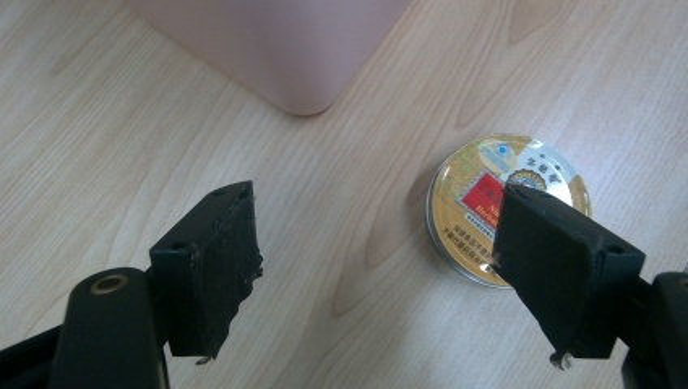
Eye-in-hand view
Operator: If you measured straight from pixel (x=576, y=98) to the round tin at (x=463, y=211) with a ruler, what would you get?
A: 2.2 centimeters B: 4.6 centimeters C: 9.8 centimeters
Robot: C: 9.8 centimeters
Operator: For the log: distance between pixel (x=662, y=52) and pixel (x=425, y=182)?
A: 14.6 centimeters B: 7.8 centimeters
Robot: A: 14.6 centimeters
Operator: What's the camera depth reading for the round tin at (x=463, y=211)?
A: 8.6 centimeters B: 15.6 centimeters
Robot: B: 15.6 centimeters
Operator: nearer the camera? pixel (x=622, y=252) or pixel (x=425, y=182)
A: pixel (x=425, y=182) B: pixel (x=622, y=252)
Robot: B: pixel (x=622, y=252)
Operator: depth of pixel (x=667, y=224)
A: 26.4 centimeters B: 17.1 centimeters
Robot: B: 17.1 centimeters
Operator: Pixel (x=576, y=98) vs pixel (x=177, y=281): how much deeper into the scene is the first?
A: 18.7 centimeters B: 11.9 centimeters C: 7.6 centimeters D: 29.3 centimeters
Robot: B: 11.9 centimeters
